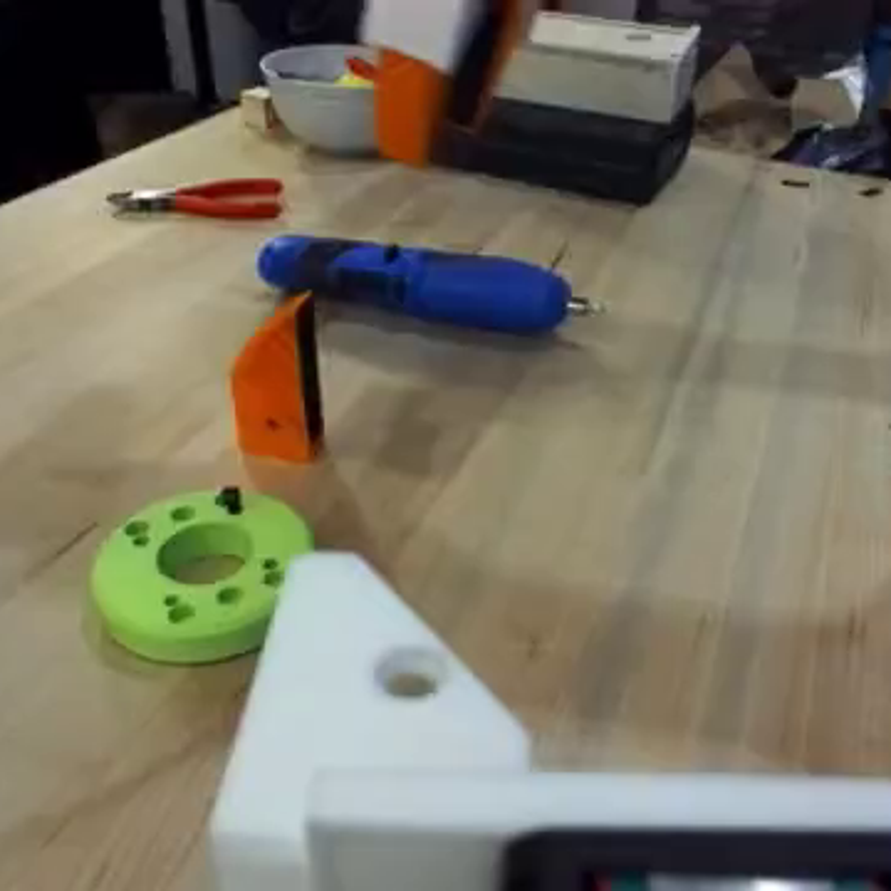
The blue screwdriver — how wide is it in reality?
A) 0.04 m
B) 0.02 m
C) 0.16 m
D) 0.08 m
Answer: A
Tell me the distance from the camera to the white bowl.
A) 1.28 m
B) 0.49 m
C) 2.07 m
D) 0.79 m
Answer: D
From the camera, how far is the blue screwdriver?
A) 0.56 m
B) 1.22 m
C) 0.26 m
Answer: A
